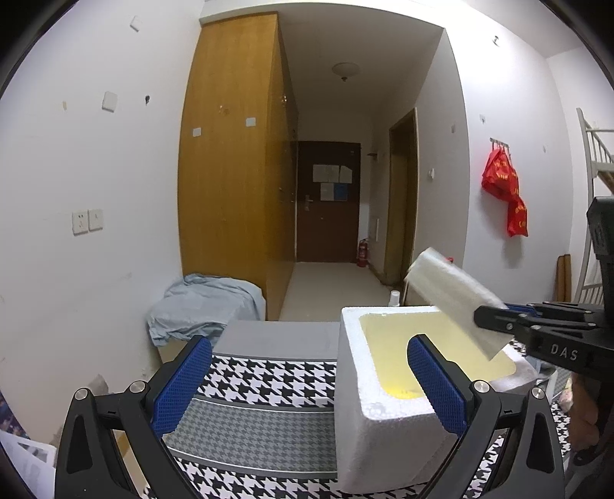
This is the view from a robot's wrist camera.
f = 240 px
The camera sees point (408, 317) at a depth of 0.28 m.
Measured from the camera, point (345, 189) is 3.74 m away.
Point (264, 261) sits 1.44 m from the camera.
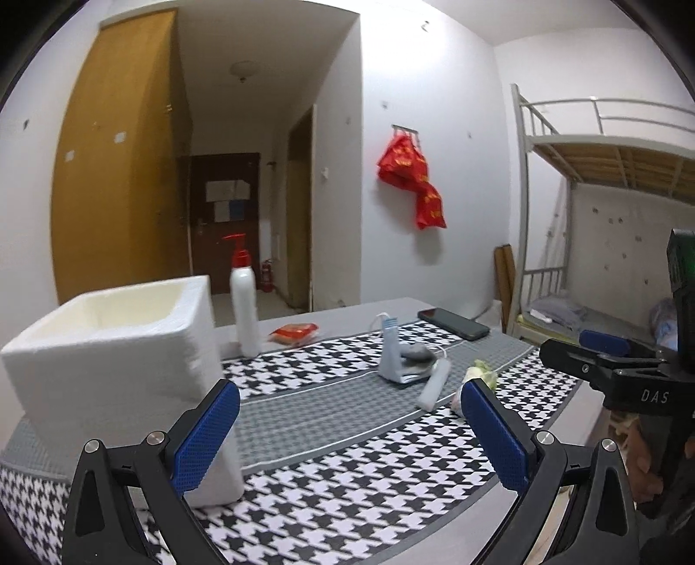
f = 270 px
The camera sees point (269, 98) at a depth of 2.43 m.
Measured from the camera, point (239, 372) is 0.38 m away.
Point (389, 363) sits 0.35 m from the camera.
